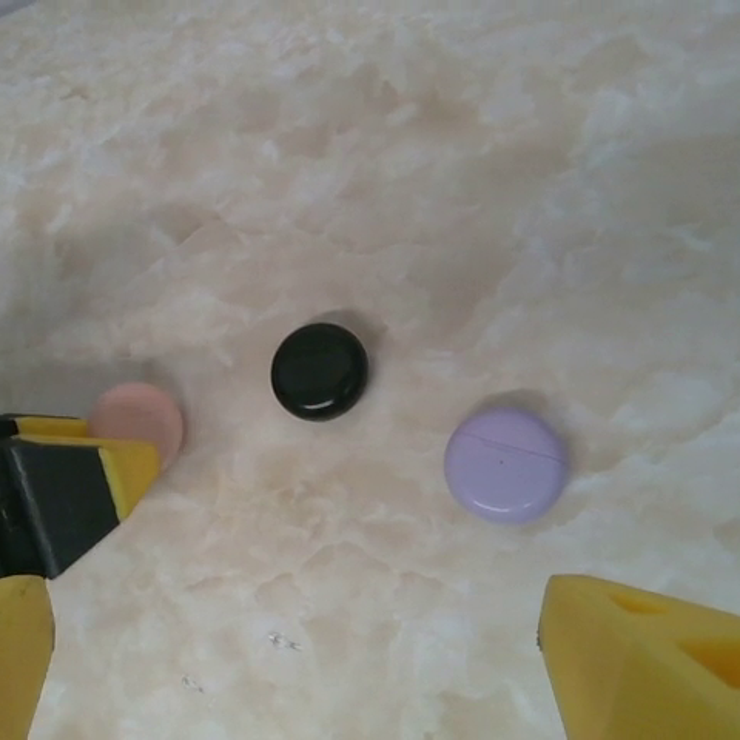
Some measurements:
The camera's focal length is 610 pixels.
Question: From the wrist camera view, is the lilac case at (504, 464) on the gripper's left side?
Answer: No.

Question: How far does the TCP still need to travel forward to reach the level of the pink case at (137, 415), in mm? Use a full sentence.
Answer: To be level with the pink case at (137, 415), the gripper must still advance 207 mm.

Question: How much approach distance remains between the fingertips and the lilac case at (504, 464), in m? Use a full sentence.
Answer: The forward offset of the lilac case at (504, 464) from the gripper's fingertips along the gripper's pointing direction is 0.139 m.

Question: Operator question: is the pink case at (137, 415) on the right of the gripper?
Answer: No.

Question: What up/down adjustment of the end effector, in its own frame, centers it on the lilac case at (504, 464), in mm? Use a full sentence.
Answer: The up/down move of the end effector in its own frame that lines it up with the lilac case at (504, 464) is 68 mm down.

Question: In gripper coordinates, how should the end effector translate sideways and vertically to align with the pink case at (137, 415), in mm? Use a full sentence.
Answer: The in-plane displacement from the gripper axis to the pink case at (137, 415) amounts to 80 mm left and 83 mm down.

